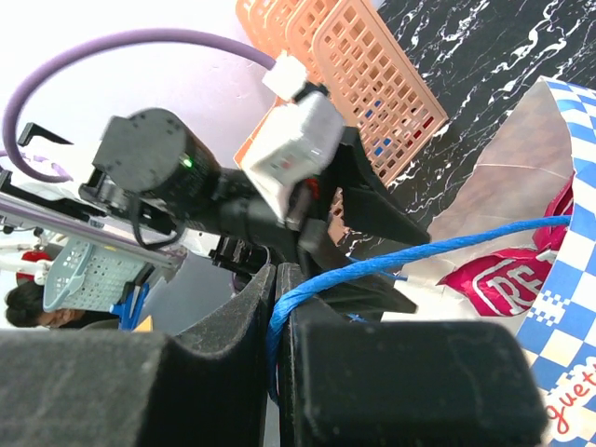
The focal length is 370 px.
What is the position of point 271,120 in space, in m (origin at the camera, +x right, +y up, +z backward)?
(-0.016, 0.061, -0.209)

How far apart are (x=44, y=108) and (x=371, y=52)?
636 millimetres

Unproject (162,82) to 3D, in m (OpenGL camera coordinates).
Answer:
(-0.285, 0.302, -0.761)

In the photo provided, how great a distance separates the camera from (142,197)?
22.0cm

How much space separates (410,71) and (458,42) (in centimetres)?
20.5

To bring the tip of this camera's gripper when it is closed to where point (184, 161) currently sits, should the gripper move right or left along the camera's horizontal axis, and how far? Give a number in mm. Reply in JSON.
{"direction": "left", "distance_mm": 59}

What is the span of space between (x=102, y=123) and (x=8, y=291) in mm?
1161

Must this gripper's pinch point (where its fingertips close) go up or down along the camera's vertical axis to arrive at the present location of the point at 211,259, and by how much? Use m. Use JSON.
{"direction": "down", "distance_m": 0.041}

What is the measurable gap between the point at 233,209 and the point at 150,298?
895 mm

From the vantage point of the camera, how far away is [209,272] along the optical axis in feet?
2.91

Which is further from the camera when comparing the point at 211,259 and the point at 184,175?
the point at 211,259

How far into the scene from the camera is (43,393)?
0.03 m

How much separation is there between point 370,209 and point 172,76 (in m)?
0.64

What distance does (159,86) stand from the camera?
0.76 m

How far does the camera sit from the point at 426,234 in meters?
0.30

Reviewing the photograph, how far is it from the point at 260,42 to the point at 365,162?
517 millimetres

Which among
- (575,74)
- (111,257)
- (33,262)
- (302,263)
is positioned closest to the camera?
(302,263)

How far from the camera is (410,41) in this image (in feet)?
2.33

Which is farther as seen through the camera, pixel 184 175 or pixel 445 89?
pixel 445 89

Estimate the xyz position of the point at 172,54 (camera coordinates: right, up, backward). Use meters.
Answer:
(-0.256, 0.350, -0.738)

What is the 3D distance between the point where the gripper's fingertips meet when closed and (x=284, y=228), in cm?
9.8

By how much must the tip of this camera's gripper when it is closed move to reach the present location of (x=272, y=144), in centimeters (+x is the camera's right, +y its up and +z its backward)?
(-0.6, 6.0, -4.3)

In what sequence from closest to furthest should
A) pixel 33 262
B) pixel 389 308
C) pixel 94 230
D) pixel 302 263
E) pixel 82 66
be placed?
pixel 302 263 < pixel 389 308 < pixel 82 66 < pixel 94 230 < pixel 33 262

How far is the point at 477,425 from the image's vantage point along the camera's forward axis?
0.03 meters

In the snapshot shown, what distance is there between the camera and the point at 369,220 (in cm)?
31.4

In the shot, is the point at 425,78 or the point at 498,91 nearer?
the point at 498,91

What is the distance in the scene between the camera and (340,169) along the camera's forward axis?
0.28 metres
